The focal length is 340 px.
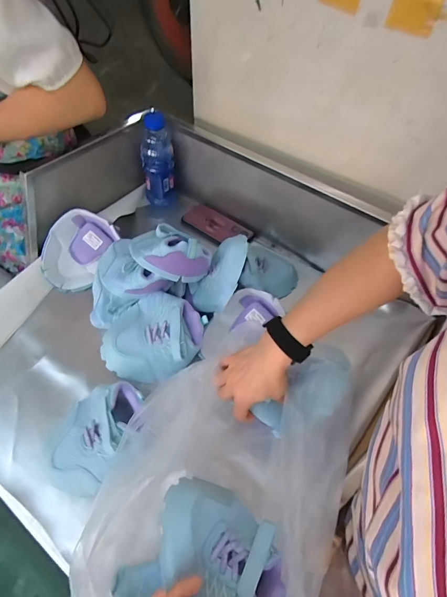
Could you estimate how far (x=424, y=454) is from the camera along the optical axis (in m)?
0.21

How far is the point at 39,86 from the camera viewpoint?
51.8 centimetres

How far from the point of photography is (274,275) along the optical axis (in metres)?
0.70

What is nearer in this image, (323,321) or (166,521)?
(166,521)

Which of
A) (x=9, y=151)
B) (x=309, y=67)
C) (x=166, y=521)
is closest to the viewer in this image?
(x=166, y=521)

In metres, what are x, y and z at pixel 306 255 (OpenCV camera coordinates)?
(0.184, -0.096, 0.762)

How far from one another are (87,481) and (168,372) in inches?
7.17

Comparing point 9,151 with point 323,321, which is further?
point 9,151

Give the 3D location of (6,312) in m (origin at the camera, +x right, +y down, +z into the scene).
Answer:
(-0.396, 0.025, 0.627)

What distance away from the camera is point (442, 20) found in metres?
0.43

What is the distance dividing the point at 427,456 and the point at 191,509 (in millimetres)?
246

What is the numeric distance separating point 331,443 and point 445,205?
0.987 ft

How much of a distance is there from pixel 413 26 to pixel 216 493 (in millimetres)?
632

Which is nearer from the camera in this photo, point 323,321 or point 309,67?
point 323,321

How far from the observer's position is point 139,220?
848mm

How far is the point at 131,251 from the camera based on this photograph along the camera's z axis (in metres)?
0.58

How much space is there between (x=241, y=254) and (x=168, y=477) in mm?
364

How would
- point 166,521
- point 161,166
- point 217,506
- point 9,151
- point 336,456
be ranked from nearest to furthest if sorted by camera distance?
point 166,521 < point 217,506 < point 336,456 < point 9,151 < point 161,166

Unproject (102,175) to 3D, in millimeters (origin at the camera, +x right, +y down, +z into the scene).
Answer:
(-281, -283, 795)

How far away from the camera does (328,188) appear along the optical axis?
1.960ft

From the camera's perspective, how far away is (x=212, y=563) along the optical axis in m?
0.35

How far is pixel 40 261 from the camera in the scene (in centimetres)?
67.0

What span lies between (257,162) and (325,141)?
12.4 cm
